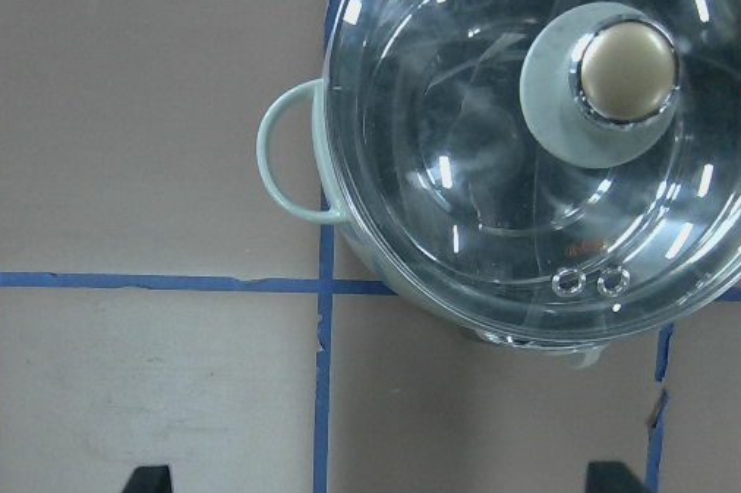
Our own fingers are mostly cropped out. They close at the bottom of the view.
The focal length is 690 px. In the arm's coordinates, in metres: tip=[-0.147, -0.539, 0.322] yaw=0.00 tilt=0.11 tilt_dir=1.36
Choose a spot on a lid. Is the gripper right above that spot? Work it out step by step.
Lid: at (558, 142)
Where the gripper would land: (345, 326)
Gap right in the picture ≈ 0.088 m
Gap up in the picture ≈ 0.098 m
Picture right, in the arm's axes = (cos(yaw), sin(yaw)) = (cos(0.00), sin(0.00)) = (1.000, 0.000)
Picture up, in the arm's axes = (-sin(yaw), cos(yaw)) = (0.000, 1.000)
Move = gap right × picture right + gap up × picture up = 0.088 × (1.000, 0.000) + 0.098 × (0.000, 1.000) = (0.088, 0.098) m
Goal = tip + move = (-0.147, -0.539) + (0.088, 0.098) = (-0.059, -0.441) m
Distance to move = √(0.088² + 0.098²) = 0.132 m
Lined up (within 0.02 m)? 0.132 ≥ 0.02, so no
